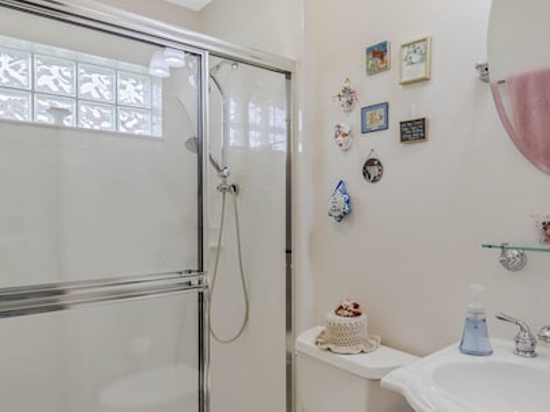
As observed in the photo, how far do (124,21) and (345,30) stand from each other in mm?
832

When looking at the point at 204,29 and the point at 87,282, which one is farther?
the point at 204,29

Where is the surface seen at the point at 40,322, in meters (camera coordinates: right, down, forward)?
(-0.86, 0.43, 1.55)

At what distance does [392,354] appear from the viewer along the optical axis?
1339 millimetres

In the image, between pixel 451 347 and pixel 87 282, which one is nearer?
pixel 451 347

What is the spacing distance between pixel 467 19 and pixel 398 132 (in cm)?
39

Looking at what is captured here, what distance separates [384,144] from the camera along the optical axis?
1.49 metres

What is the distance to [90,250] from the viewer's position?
1.55 metres

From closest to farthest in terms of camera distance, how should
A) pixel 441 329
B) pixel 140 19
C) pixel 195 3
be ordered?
1. pixel 441 329
2. pixel 140 19
3. pixel 195 3

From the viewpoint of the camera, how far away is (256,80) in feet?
6.16

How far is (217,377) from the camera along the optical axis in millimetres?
1796

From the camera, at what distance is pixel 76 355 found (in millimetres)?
1624

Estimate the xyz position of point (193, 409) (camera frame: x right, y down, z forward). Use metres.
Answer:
(-0.34, 0.86, 1.72)

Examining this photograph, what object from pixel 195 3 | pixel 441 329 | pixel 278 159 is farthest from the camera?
pixel 195 3

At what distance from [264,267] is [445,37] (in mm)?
1185

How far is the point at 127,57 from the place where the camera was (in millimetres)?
1586

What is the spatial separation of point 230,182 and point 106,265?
2.03 ft

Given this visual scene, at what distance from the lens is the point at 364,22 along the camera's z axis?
5.26 ft

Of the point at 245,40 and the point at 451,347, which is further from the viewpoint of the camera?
the point at 245,40

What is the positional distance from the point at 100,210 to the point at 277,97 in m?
0.89

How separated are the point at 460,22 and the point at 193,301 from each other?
4.55ft

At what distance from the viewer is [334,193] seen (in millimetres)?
1669

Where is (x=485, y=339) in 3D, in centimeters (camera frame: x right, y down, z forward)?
(57, 36, 107)
